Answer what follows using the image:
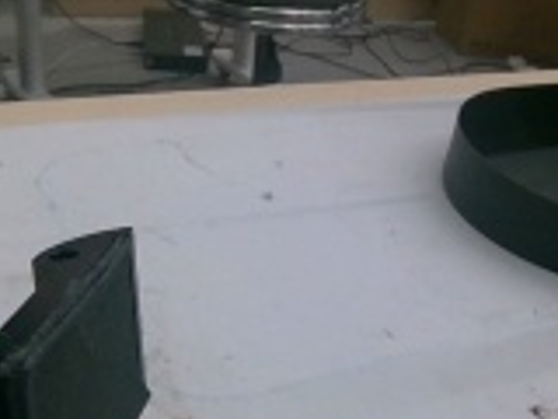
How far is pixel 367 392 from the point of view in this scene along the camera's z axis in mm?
239

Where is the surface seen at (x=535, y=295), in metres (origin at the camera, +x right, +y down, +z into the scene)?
(0.104, 0.035, 0.299)

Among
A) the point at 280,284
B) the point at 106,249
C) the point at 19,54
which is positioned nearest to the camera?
the point at 106,249

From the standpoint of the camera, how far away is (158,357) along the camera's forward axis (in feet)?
0.796

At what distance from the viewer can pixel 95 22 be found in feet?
7.814

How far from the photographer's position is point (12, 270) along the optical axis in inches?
10.78

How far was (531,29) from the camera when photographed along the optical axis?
8.300 feet

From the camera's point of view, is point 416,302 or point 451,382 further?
point 416,302

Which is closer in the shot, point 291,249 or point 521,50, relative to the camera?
point 291,249

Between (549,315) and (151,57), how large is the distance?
6.333 ft

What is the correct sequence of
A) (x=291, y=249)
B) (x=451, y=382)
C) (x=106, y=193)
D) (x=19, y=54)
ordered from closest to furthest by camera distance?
1. (x=451, y=382)
2. (x=291, y=249)
3. (x=106, y=193)
4. (x=19, y=54)

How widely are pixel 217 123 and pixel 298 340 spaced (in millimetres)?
179

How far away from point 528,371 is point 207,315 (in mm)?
114

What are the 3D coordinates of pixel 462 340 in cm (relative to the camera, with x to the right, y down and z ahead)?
(6.6, 4.7, 26.7)

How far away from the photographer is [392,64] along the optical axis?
7.808 ft

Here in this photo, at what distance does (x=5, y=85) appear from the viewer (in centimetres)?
185.2

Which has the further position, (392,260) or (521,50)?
(521,50)

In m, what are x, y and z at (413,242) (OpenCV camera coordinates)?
(0.058, 0.015, 0.324)

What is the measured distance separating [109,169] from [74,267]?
0.859 feet

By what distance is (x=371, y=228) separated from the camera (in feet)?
1.083

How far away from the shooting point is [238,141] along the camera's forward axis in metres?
0.392

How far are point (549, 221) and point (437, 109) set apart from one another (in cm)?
17.1

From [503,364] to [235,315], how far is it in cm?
9.6
